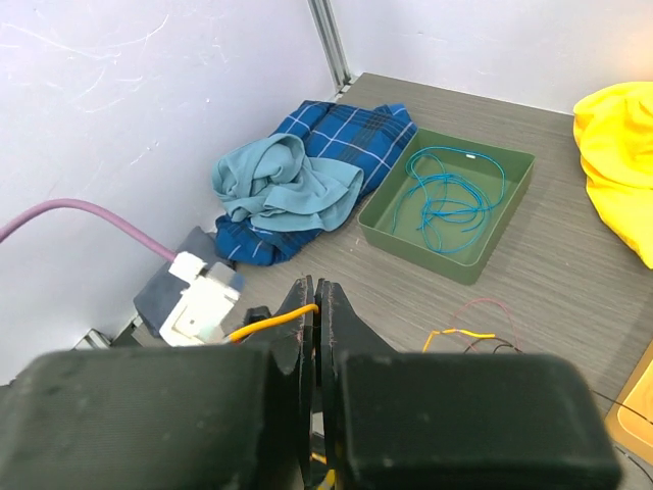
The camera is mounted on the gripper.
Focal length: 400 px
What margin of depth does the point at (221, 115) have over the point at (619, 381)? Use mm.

281

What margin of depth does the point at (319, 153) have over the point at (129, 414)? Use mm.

656

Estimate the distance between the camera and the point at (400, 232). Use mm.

623

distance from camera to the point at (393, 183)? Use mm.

643

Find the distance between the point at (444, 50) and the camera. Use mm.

703

